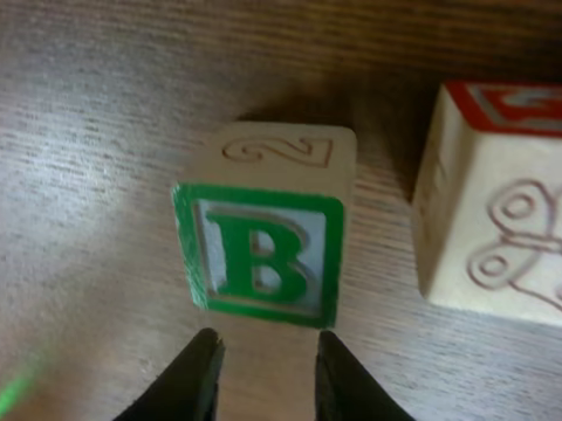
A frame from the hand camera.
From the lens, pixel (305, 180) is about 2.5 inches away.
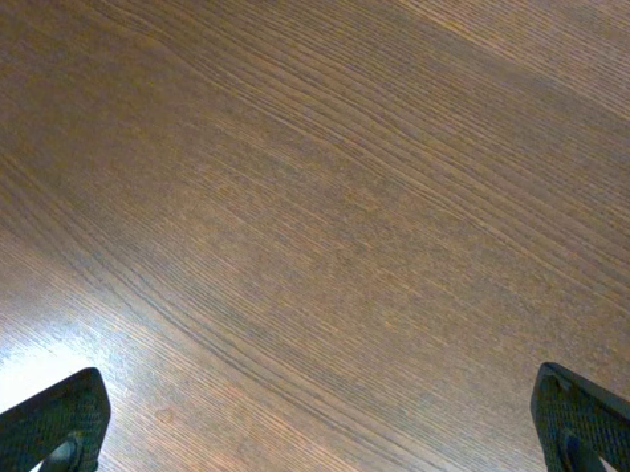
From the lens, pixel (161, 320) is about 12.1 inches away.
